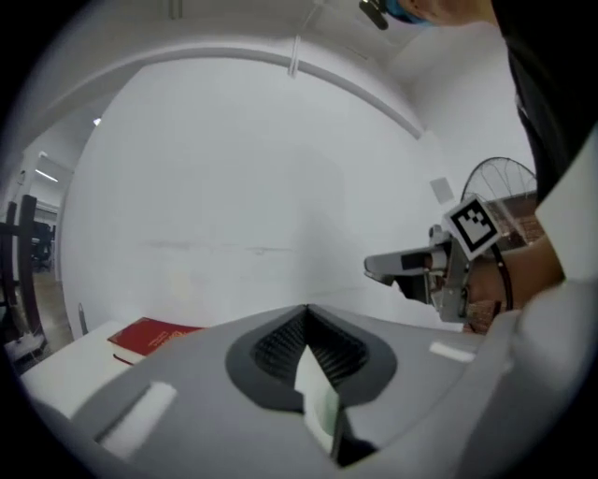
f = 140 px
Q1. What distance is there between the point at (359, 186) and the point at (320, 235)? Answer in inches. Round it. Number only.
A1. 12

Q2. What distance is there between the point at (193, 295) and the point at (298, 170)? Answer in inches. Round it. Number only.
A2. 21

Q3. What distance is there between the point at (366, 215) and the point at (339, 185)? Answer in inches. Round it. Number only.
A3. 7

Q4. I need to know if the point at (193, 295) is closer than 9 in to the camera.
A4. no

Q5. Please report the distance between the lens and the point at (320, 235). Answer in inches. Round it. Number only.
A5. 19

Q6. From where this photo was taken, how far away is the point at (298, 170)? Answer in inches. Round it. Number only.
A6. 19

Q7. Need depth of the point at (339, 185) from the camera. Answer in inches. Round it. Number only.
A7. 21

